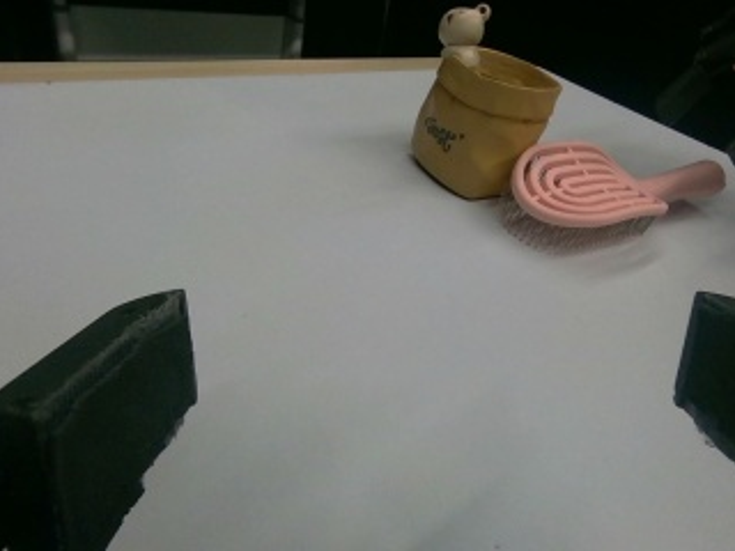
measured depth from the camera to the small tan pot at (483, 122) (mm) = 294
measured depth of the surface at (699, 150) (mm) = 525
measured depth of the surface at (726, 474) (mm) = 192
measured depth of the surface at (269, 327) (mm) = 207
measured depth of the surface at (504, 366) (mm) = 216
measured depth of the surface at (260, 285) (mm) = 226
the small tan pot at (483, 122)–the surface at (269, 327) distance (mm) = 179
